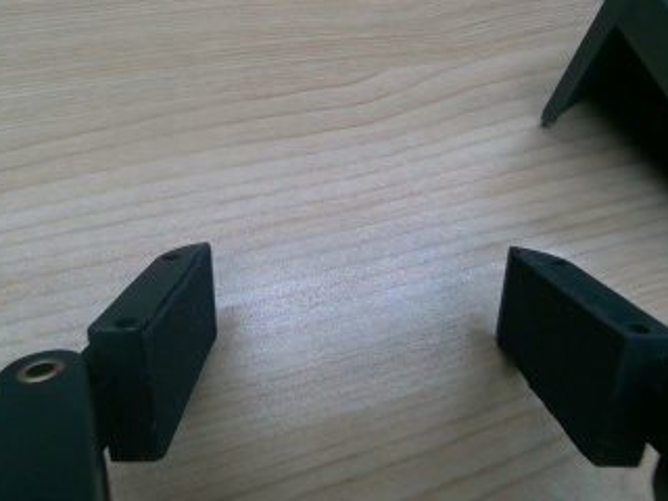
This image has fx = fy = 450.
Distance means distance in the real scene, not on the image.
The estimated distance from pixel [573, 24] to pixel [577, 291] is 14.3cm.
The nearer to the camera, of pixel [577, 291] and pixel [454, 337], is pixel [577, 291].
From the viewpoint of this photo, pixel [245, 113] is 14.3cm away.
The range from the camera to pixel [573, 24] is 17.3cm.
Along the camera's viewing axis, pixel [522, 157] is 14.0cm out.
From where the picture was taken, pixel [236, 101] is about 14.5cm away.
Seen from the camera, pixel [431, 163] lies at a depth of 13.7cm.
